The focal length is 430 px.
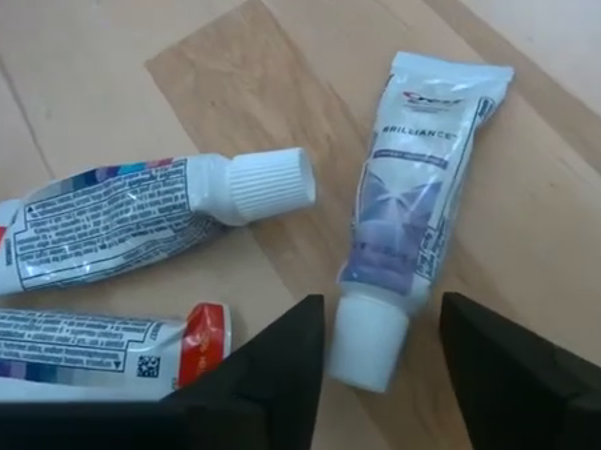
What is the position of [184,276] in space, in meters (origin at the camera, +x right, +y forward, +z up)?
(-0.033, 0.129, -0.015)

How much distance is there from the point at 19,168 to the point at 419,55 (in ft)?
0.442

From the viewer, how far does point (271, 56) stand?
151 millimetres

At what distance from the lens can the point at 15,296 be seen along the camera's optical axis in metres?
0.135

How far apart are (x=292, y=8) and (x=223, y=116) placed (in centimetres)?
5.0

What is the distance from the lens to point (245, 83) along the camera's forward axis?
149mm

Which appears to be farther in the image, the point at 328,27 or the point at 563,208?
the point at 328,27

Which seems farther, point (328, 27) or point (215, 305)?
point (328, 27)

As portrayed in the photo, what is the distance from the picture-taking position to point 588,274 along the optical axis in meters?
0.107

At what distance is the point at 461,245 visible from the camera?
117 millimetres

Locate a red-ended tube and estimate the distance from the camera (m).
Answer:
(65, 349), 0.112 m

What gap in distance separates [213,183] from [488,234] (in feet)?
0.248

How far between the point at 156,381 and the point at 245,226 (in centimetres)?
4.7

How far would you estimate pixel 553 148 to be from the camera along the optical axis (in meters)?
0.122

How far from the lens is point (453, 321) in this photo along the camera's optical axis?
0.304 feet

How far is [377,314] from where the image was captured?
0.101m

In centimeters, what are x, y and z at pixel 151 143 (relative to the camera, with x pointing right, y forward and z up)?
(-4.8, 14.7, 2.7)
